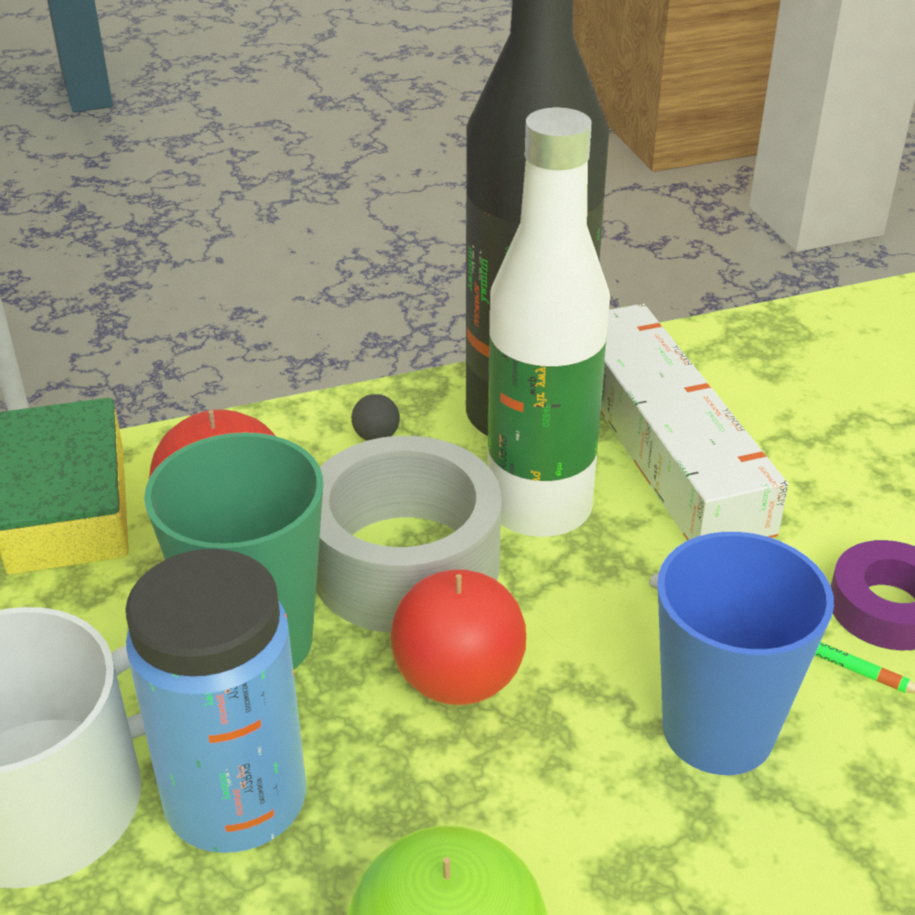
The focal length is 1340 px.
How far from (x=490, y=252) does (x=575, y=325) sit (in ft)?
0.315

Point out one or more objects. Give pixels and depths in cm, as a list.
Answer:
- cup [737,608]: 62.0 cm
- mug [75,776]: 54.3 cm

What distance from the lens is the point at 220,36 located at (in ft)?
11.198

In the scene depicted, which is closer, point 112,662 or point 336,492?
point 112,662

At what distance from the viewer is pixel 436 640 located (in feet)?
1.994

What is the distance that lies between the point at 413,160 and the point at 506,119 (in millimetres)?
2249

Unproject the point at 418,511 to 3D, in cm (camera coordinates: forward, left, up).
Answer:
(74.5, 2.2, -3.0)

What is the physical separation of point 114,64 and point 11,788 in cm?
303.2

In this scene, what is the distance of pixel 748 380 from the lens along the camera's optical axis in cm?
85.0

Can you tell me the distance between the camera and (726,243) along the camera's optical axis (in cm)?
260.2

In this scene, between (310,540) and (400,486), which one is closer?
(310,540)

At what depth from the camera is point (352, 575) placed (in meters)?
0.663

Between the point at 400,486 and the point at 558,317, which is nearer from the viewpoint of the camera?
the point at 558,317

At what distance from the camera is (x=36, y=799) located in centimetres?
53.5

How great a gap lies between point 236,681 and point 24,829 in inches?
4.61

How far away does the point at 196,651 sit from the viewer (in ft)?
1.637

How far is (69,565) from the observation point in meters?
0.716

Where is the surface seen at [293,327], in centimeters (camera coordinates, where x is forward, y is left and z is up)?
(237.8, 29.2, 23.2)
